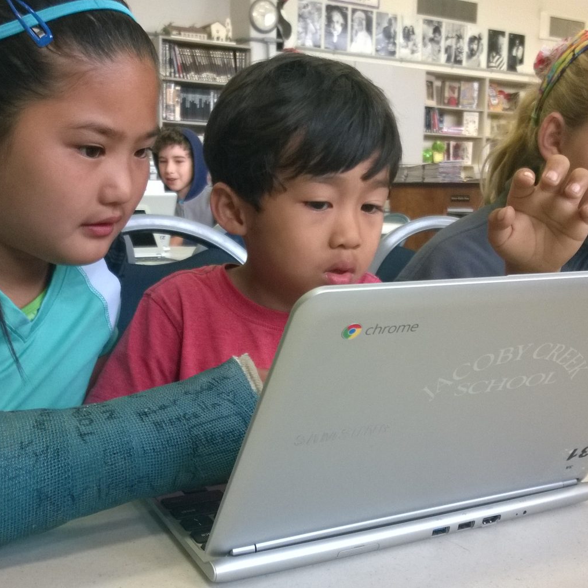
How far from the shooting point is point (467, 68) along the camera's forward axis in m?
7.10

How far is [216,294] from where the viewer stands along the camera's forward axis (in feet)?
3.11

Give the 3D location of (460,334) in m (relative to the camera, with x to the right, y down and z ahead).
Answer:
(0.10, 0.02, 0.41)

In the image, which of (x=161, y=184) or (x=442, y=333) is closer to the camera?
(x=442, y=333)

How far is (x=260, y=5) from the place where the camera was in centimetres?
592

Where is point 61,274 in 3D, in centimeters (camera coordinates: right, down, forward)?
(-31, -3, 90)

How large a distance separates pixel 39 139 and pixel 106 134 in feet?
0.22

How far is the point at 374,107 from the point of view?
2.81 feet

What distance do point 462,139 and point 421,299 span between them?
7.42m

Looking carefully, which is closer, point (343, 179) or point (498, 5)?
point (343, 179)

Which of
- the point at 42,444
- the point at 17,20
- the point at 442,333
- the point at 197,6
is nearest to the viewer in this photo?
the point at 442,333

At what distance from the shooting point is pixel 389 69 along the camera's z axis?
21.8 ft

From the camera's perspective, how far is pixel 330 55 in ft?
21.0

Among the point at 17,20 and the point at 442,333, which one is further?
the point at 17,20

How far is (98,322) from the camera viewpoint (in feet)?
3.09

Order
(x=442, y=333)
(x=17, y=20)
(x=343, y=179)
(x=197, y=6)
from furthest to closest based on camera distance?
(x=197, y=6)
(x=343, y=179)
(x=17, y=20)
(x=442, y=333)

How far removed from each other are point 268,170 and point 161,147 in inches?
116

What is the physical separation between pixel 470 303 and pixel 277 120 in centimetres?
50

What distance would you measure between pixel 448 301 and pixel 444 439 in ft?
0.42

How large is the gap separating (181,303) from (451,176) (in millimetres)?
5552

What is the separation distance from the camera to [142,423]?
20.3 inches

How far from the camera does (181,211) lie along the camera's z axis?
3.65 meters

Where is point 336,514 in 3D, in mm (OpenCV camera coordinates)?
(30, 155, 477)
